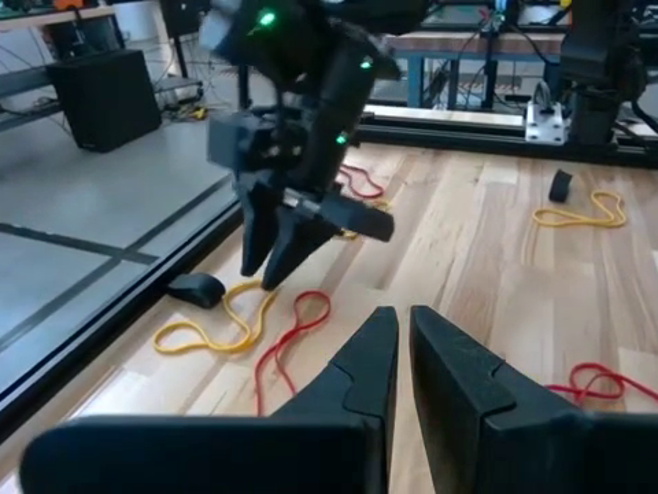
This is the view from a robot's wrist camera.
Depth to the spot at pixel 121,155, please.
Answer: 319.9 centimeters
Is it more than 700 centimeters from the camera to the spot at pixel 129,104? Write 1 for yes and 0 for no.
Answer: 0
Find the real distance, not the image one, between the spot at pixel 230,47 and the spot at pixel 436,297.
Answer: 24.1 centimeters
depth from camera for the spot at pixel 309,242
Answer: 36.5 centimeters
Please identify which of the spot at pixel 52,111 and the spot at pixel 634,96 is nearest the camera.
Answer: The spot at pixel 634,96
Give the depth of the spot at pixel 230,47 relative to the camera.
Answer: 29.2 centimeters
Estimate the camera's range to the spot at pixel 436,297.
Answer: 36.7 centimeters
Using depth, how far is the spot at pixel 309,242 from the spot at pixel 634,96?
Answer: 44.1 centimeters
